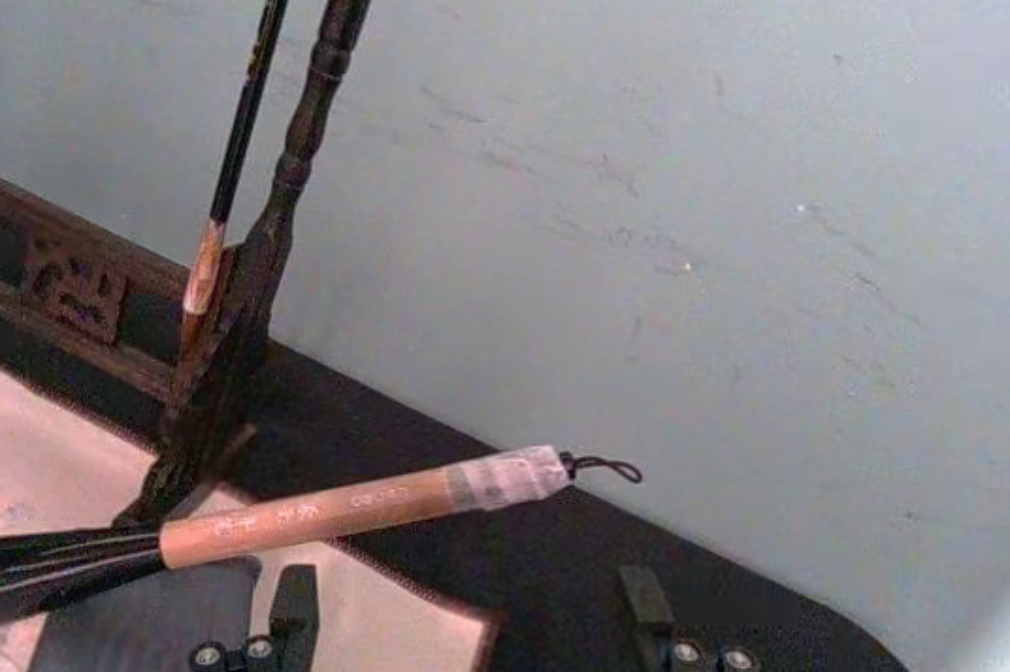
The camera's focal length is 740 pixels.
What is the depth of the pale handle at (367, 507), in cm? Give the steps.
Real size ≈ 11.2 cm
Edges: (160, 550), (563, 468)
Apparent size = √((563 - 160)² + (550 - 468)²) = 411 px
Depth = focal length · real size / apparent size = 740 · 11.2 / 411 = 20.2 cm
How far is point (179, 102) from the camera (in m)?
0.457
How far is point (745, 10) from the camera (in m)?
0.359
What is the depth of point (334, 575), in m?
0.324
